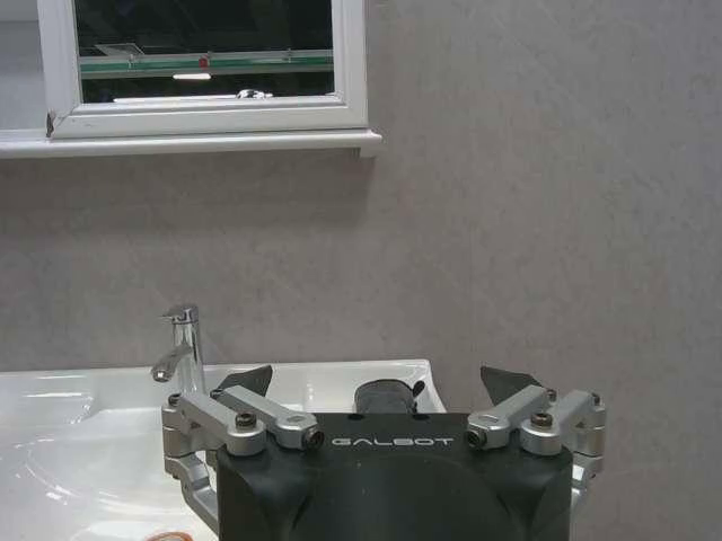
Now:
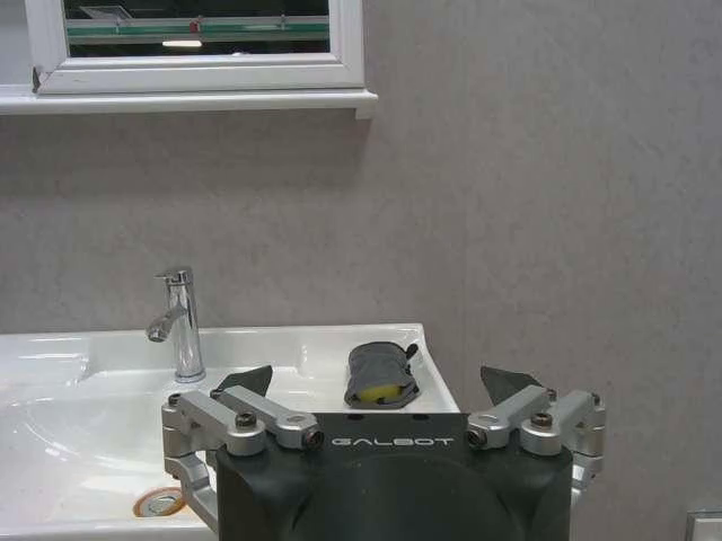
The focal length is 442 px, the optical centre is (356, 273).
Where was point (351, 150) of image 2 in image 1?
[356, 187]
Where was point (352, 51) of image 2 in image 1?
[355, 93]
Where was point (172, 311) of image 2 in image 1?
[177, 350]
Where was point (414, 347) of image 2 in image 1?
[421, 385]
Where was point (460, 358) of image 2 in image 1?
[468, 394]
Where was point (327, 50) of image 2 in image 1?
[331, 89]
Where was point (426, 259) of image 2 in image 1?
[432, 294]
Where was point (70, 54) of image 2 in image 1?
[83, 99]
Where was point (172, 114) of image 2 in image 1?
[179, 154]
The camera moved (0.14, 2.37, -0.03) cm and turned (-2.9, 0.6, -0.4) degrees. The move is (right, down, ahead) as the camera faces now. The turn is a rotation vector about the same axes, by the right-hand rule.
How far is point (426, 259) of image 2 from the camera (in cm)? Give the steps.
In image 1: (432, 294)
Lens distortion: small
Without the rotation = (432, 294) rotated by (2.9, -0.6, 0.4) degrees = (427, 272)
Disparity in y = 272 - 259 = 13 px
Pixels from centre = 272 - 273 = -1 px
Depth = (focal length * move down - pixels from centre * move ahead) / disparity = (442 * 2.37 - (-1) * (-0.03)) / 13 = (1047.54 - 0.03) / 13 = 1047.51 / 13 = 80.6 cm
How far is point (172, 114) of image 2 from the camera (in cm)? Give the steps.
In image 1: (179, 154)
Lens distortion: small
Without the rotation = (179, 154) rotated by (2.9, -0.6, 0.4) degrees = (172, 128)
Disparity in y = 128 - 114 = 14 px
Pixels from centre = 128 - 273 = -145 px
Depth = (focal length * move down - pixels from centre * move ahead) / disparity = (442 * 2.37 - (-145) * (-0.03)) / 14 = (1047.54 - 4.35) / 14 = 1043.19 / 14 = 74.5 cm
